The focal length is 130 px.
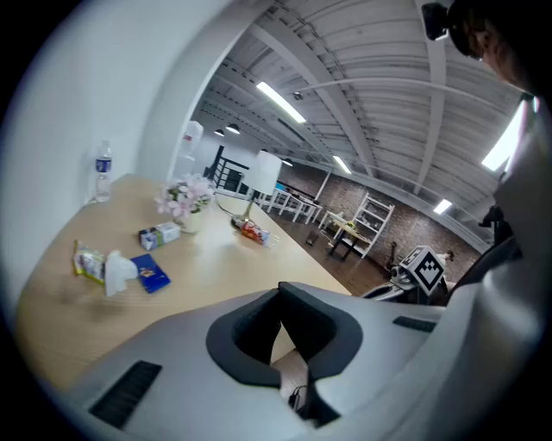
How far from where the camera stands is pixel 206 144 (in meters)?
4.863

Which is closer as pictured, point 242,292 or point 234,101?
point 242,292

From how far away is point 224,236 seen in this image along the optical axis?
0.505 meters

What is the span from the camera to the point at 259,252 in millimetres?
517

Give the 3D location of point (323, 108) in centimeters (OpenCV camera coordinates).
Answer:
(99.7, -241.9, 227.5)

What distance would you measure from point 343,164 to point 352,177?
1.381 meters

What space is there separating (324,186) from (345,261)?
3.547m

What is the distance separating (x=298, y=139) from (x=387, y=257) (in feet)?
16.708

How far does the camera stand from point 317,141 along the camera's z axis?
401.3cm

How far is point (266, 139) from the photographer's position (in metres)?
5.125

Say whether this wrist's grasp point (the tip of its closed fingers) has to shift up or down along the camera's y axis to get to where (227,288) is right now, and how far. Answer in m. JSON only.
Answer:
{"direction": "down", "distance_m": 0.129}

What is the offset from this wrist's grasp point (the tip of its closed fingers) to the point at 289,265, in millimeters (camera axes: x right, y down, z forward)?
(42, 148, 418)

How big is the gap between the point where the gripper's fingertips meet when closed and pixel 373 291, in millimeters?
282

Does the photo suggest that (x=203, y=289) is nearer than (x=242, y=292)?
Yes

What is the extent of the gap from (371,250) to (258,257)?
461.5 centimetres

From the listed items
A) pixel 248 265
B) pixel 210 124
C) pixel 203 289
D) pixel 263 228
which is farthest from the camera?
pixel 210 124

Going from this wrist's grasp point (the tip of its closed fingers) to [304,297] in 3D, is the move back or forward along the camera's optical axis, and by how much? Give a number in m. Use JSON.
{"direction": "back", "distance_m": 0.032}

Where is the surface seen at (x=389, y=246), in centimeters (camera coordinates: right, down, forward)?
(356.6, 92.7, 336.0)

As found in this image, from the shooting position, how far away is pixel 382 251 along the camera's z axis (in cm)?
346.9

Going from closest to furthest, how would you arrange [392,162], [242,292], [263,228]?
1. [242,292]
2. [263,228]
3. [392,162]

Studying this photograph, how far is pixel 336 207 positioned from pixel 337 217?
0.866 meters

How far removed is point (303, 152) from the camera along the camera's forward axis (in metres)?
5.233

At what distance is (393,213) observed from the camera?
3466mm

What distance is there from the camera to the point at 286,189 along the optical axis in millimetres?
4381

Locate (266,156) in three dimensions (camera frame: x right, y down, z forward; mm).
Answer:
(-50, -267, 531)

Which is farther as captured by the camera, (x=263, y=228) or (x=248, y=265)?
(x=263, y=228)

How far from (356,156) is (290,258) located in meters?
4.380
